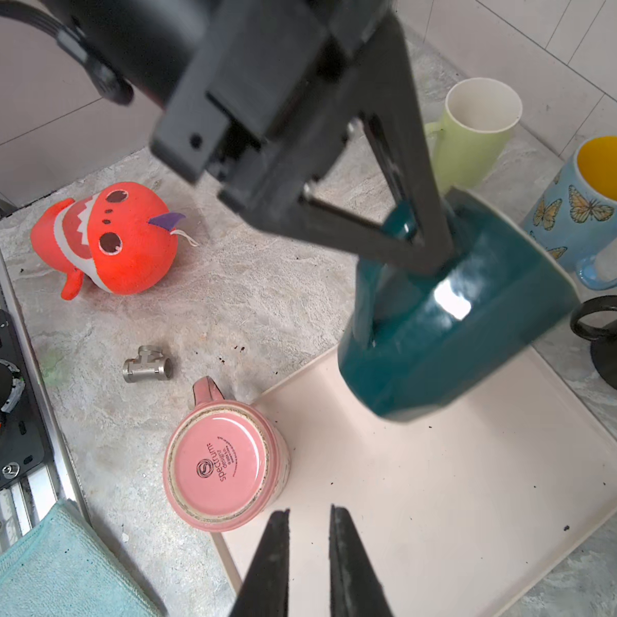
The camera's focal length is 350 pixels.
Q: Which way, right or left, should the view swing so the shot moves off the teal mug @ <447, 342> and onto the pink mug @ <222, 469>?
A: Left
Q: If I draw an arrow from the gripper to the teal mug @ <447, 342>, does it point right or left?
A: Right
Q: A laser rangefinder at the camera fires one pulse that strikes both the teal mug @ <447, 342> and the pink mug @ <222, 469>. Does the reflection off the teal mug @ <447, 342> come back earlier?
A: Yes
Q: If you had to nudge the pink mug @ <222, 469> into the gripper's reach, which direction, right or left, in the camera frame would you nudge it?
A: Right
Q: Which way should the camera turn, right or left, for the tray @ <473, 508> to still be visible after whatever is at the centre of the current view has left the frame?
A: Right
